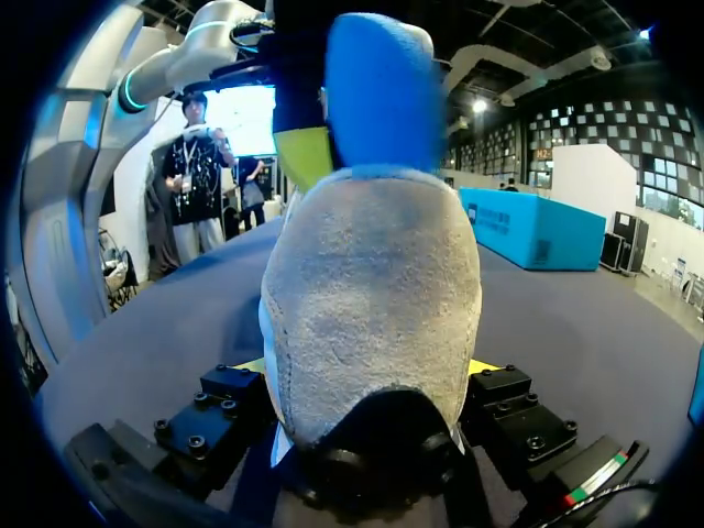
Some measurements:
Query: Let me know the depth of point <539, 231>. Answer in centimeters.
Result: Approx. 33.6 centimeters
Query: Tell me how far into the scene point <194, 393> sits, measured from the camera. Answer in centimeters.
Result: Approx. 10.7 centimeters
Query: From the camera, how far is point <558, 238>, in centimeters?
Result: Approx. 33.9 centimeters
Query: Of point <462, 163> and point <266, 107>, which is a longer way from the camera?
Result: Point <462, 163>
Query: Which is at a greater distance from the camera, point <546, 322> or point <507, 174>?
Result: Point <507, 174>
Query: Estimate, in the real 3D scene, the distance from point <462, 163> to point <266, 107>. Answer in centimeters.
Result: Approx. 597.0 centimeters
